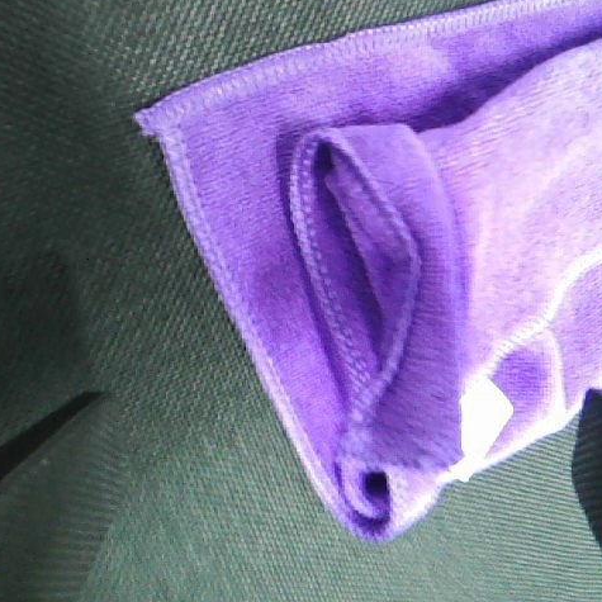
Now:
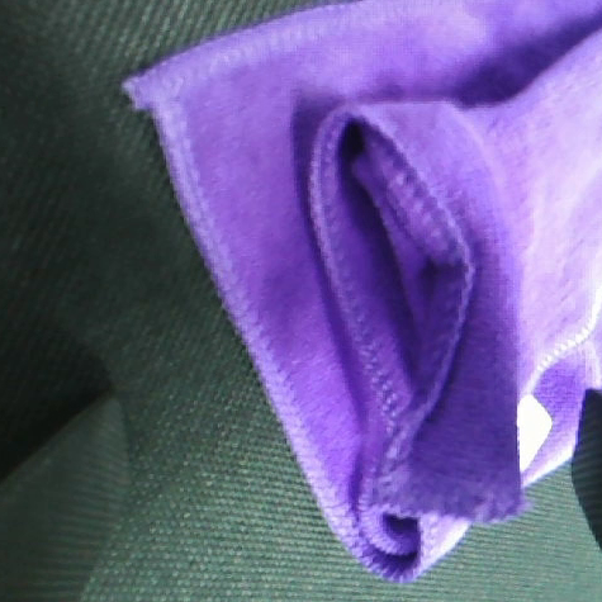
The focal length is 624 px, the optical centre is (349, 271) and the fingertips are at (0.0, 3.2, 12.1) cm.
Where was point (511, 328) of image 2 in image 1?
[452, 310]
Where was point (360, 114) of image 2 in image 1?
[327, 135]
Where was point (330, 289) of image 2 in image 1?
[311, 283]
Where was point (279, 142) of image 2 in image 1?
[266, 160]
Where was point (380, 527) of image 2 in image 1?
[361, 495]
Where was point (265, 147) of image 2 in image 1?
[254, 164]
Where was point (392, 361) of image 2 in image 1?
[365, 345]
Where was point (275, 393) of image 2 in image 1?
[266, 373]
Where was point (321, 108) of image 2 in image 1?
[300, 131]
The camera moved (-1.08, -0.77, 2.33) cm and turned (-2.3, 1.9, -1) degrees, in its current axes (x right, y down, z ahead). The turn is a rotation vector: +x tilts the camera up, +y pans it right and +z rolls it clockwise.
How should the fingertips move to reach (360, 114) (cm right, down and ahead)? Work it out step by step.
In image 1: (327, 135)
Lens distortion: small
Without the rotation = (327, 135) rotated by (2.3, -1.9, 1) degrees = (309, 108)
Parallax in x = 309 - 360 = -51 px
Pixels from centre = 309 - 349 = -40 px
Depth = (focal length · move right - pixels from centre · move ahead) / parallax = (624 · (-1.08) - (-40) · 2.33) / (-51) = (-673.92 - (-93.2)) / (-51) = -580.72 / (-51) = 11.4 cm
Right of the camera = (x - centre x) · depth / focal length = (360 - 349) · 11.4 / 624 = 0.2 cm
Down from the camera = (y - centre y) · depth / focal length = (114 - 271) · 11.4 / 624 = -2.9 cm
Offset = (right, down, depth) - fingertips = (0.2, -2.9, 11.4) - (0.0, 3.2, 12.1) = (0.2, -6.1, -0.7) cm
Between the fingers? no
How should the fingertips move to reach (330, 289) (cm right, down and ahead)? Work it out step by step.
In image 1: (311, 283)
Lens distortion: small
Without the rotation = (311, 283) rotated by (2.3, -1.9, 1) degrees = (290, 257)
Parallax in x = 290 - 330 = -40 px
Pixels from centre = 290 - 349 = -59 px
Depth = (focal length · move right - pixels from centre · move ahead) / parallax = (624 · (-1.08) - (-59) · 2.33) / (-40) = (-673.92 - (-137.47)) / (-40) = -536.45 / (-40) = 13.4 cm
Right of the camera = (x - centre x) · depth / focal length = (330 - 349) · 13.4 / 624 = -0.4 cm
Down from the camera = (y - centre y) · depth / focal length = (289 - 271) · 13.4 / 624 = 0.4 cm
Offset = (right, down, depth) - fingertips = (-0.4, 0.4, 13.4) - (0.0, 3.2, 12.1) = (-0.4, -2.8, 1.3) cm
Between the fingers? no
